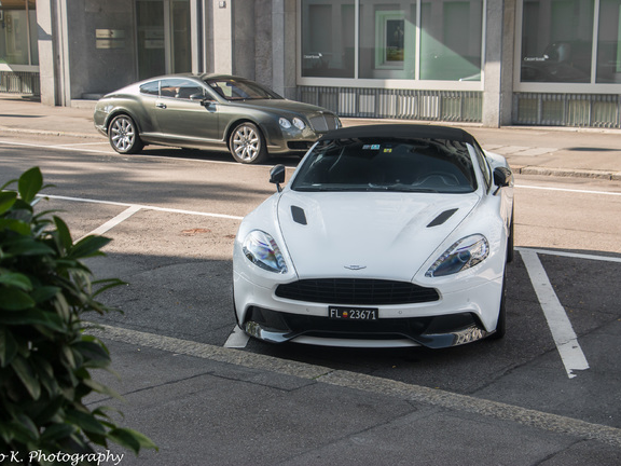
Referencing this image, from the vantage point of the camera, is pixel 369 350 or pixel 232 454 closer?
pixel 232 454

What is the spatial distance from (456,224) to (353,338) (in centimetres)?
116

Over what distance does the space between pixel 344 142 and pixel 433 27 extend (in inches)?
622

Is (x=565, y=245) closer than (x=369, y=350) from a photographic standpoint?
No

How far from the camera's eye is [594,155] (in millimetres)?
16496

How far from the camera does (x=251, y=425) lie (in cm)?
467

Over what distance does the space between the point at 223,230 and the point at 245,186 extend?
10.5 ft

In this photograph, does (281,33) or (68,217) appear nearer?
(68,217)

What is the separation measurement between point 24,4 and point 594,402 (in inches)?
1160

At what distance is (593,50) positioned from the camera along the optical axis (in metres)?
20.5

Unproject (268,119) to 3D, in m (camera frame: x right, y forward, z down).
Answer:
(-0.75, 15.68, -2.06)

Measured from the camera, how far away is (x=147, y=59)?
96.4 feet

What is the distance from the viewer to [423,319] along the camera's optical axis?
5.64 metres

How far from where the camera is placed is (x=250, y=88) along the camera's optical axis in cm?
1716

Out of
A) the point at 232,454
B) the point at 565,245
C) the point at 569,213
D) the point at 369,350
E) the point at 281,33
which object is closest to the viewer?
the point at 232,454

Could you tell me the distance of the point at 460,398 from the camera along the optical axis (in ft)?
16.8

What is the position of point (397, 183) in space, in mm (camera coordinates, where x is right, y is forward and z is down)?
(717, 7144, -405)

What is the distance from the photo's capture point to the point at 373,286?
5616 millimetres

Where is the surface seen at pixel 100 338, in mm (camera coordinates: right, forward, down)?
(-1535, 6363, 770)

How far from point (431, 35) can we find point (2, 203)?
21.1 metres

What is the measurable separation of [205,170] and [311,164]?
767 cm

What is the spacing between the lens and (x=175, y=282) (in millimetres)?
7973

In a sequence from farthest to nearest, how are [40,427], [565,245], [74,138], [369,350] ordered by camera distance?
[74,138] → [565,245] → [369,350] → [40,427]
